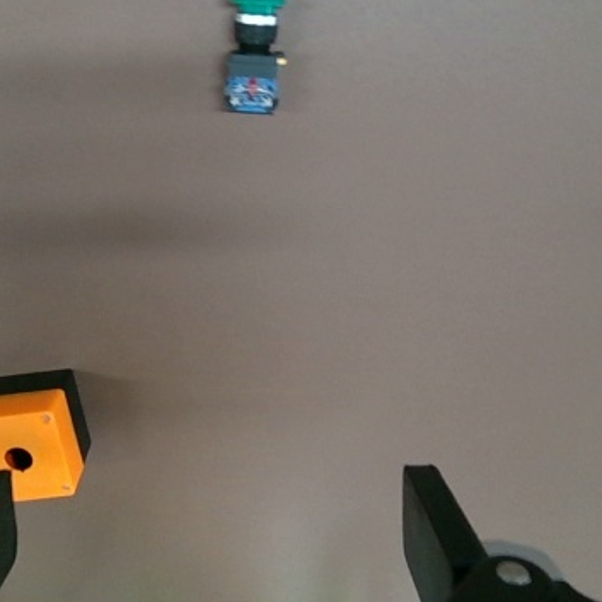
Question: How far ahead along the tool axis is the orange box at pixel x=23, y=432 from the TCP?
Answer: 12.8 inches or so.

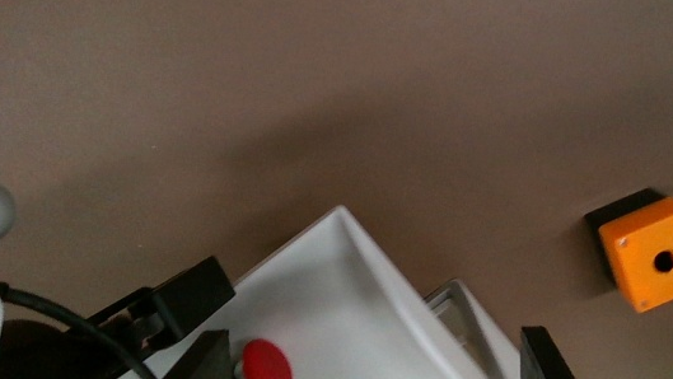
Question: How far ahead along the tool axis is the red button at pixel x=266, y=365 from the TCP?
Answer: 6.2 inches or so.

